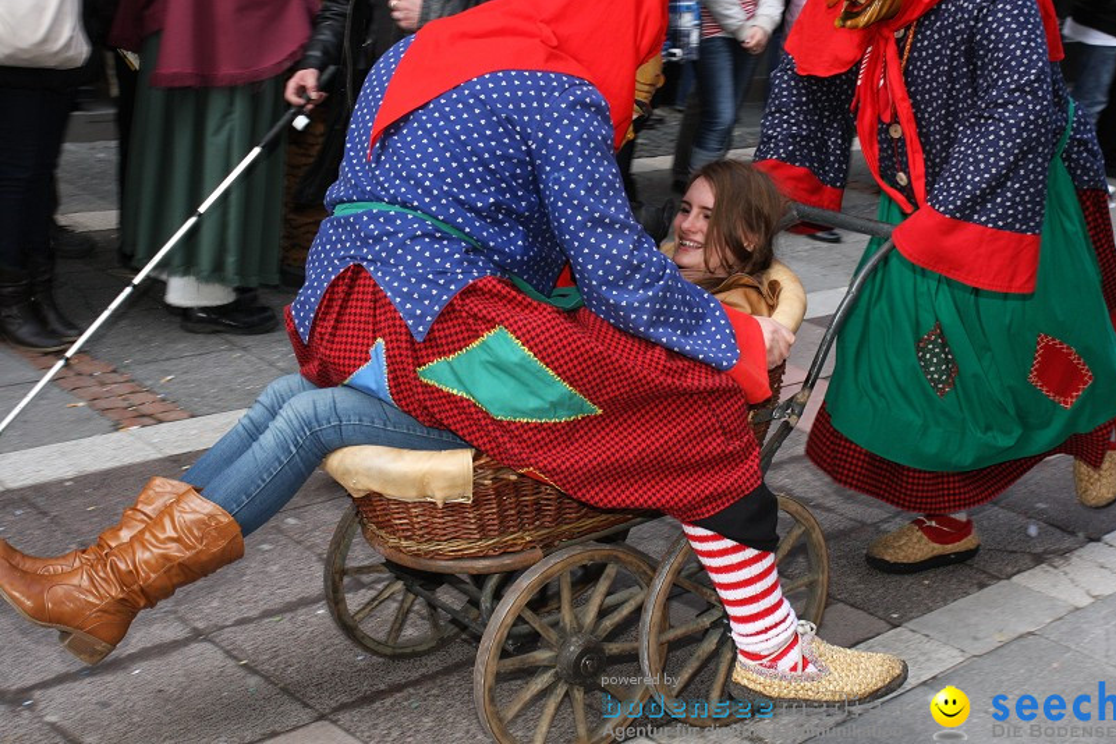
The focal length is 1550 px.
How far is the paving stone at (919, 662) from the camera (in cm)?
390.0
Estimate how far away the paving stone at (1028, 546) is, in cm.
465.6
